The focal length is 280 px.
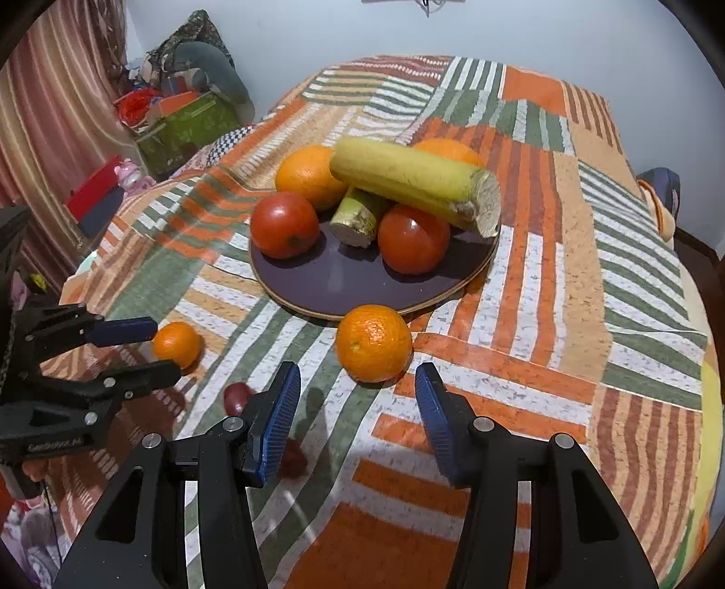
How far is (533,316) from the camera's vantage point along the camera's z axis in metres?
0.14

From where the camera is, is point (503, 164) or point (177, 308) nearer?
point (177, 308)

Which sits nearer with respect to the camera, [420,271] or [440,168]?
[440,168]

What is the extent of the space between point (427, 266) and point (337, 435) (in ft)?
0.35

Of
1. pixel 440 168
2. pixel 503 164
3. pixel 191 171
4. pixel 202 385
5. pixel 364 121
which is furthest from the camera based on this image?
pixel 191 171

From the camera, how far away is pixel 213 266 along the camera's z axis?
22.4 centimetres

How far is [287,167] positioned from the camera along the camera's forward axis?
0.691ft

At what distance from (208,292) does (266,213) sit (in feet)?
0.27

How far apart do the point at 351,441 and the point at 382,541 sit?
53 mm

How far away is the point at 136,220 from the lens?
284 mm

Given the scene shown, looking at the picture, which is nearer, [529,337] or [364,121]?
[529,337]

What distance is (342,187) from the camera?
21.6 cm

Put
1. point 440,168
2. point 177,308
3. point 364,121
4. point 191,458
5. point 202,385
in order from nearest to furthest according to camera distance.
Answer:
point 191,458 < point 440,168 < point 202,385 < point 177,308 < point 364,121

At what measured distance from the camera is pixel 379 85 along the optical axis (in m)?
0.35

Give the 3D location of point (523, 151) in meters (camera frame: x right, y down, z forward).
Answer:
(0.189, -0.168, 0.262)

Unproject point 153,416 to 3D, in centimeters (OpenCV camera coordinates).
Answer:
(-13.9, 8.0, 13.8)

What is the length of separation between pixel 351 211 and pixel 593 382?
182 millimetres

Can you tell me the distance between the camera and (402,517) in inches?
3.77

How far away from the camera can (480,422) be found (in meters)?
0.08

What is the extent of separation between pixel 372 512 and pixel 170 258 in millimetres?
283

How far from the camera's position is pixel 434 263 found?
0.538ft

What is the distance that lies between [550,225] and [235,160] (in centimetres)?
33.3

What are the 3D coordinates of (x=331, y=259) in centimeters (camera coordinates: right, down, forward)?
(-2.3, -2.6, 20.6)
